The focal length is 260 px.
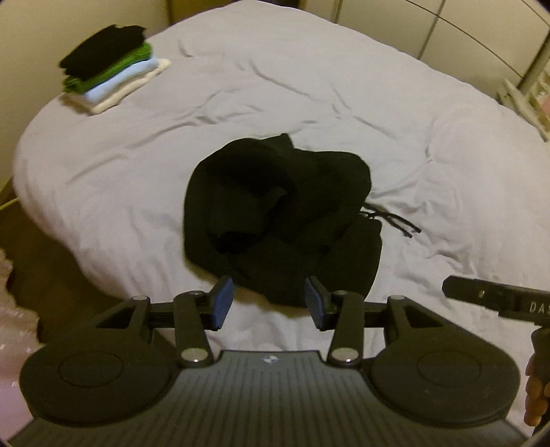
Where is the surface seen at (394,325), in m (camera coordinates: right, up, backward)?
(0.041, -0.036, -0.073)

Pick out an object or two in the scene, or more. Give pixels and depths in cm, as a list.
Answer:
- white bed cover (309, 102): 68.5 cm

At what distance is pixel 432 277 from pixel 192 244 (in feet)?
1.642

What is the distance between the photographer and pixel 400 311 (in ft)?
0.261

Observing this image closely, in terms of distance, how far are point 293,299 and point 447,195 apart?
0.471m

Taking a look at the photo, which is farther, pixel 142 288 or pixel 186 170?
pixel 186 170

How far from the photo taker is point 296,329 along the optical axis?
0.399 meters

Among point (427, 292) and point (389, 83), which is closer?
point (427, 292)

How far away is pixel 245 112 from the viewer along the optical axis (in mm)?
644

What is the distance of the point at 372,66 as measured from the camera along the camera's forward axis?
0.831m

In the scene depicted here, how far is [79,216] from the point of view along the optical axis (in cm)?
45.1

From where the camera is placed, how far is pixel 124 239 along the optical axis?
0.441 m

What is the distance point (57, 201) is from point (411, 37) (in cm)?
233.0

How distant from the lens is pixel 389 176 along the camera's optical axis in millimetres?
590

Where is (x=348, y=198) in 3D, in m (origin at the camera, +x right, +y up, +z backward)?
(0.154, 0.040, -0.491)

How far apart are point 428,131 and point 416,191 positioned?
0.272 meters

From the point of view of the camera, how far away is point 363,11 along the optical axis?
1444mm

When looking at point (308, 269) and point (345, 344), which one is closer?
point (345, 344)
